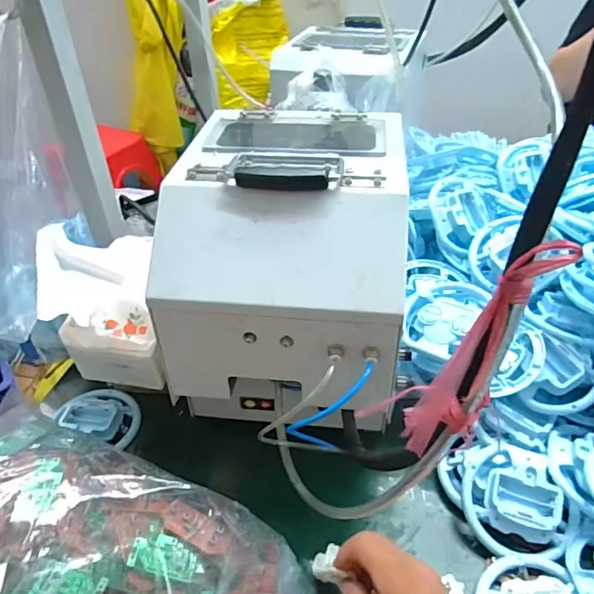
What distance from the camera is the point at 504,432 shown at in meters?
0.518

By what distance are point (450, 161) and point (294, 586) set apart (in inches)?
23.60

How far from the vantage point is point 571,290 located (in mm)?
517

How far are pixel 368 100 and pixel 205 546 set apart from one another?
531 mm

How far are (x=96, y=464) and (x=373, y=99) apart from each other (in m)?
0.518

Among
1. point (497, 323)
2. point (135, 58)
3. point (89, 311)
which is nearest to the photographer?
point (497, 323)

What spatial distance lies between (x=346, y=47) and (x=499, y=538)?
2.370ft

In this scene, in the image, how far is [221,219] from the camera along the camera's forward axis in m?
0.435

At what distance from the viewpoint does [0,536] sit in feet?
1.296

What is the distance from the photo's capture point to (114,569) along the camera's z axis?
38.8cm

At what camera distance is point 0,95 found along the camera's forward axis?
1.551 feet

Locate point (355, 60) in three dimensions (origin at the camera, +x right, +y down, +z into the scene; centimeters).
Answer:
(9.0, -36.6, 78.9)

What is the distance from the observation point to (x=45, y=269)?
0.473m

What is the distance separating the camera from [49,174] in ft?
1.768

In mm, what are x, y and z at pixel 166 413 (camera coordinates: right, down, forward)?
(-155, 138, 605)

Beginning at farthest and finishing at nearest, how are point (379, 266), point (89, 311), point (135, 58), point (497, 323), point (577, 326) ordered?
point (135, 58) → point (577, 326) → point (89, 311) → point (379, 266) → point (497, 323)

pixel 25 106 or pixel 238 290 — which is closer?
pixel 238 290

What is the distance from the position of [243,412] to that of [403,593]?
0.849 feet

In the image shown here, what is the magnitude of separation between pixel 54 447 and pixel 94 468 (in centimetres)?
4.8

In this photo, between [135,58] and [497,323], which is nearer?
[497,323]

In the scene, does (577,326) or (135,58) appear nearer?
(577,326)

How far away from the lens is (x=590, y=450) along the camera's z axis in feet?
1.583

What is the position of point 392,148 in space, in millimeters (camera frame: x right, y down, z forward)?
(94, -146, 502)
